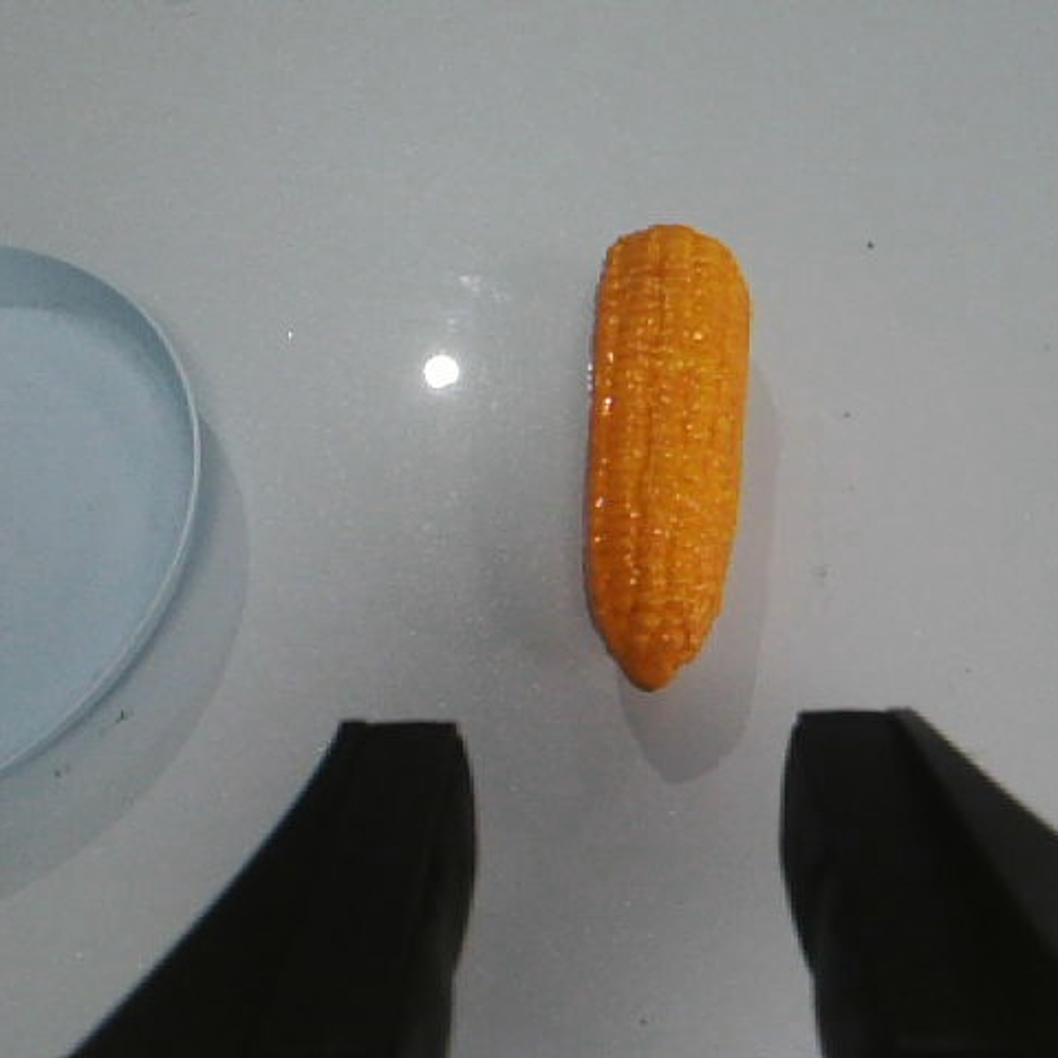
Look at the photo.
Which one's nearer, the plate or the corn? Answer: corn
Determine the length of the corn. In cm, please. Digits only. Answer: 13.3
How wide should I open the fingers to get around the corn? In cm, please. Digits only. Answer: 4.3
